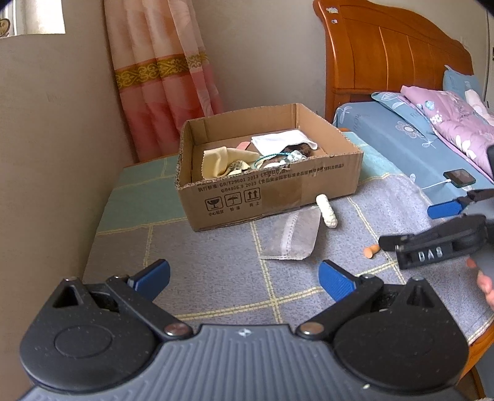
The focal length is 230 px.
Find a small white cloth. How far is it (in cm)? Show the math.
Pixel: (270, 144)
Opposite edges: (254, 145), (309, 139)
Span in the image = √((309 − 254)² + (145 − 139)²) = 55 px
Actual span ≈ 10.8 cm
Distance from the camera = focal length × actual span / span in the image = 230 × 10.8 / 55 = 45.2 cm
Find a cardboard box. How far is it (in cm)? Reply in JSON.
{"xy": [254, 194], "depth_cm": 28.3}
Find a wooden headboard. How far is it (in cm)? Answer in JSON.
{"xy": [378, 47], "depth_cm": 84.2}
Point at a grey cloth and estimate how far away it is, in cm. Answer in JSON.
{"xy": [220, 282], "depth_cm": 24.7}
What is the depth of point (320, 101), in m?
1.158
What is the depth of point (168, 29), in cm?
50.4
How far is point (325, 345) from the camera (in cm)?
5.2
